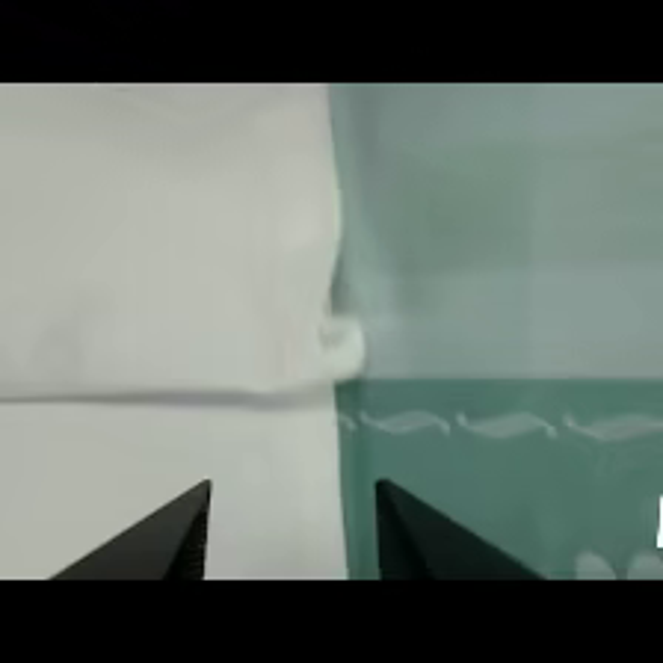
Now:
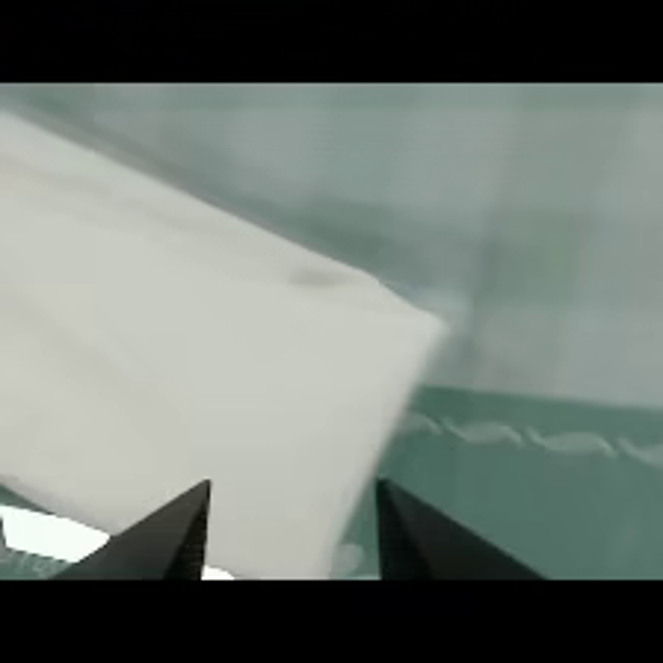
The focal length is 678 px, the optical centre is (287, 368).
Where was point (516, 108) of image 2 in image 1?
out of view
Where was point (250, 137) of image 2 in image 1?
out of view
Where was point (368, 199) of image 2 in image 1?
out of view
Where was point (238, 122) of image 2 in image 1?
out of view
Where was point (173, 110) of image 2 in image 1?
out of view
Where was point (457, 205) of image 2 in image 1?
out of view
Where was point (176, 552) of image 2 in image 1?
on the gripper
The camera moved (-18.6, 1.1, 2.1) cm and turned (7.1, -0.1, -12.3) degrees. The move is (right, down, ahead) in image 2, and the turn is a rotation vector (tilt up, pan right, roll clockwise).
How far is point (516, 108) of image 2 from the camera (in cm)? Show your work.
Match in image 1: out of view, so can't triangulate
Depth ~ 25.8 cm
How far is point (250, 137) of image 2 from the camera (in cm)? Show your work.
Match in image 1: out of view, so can't triangulate
Depth ~ 30.6 cm
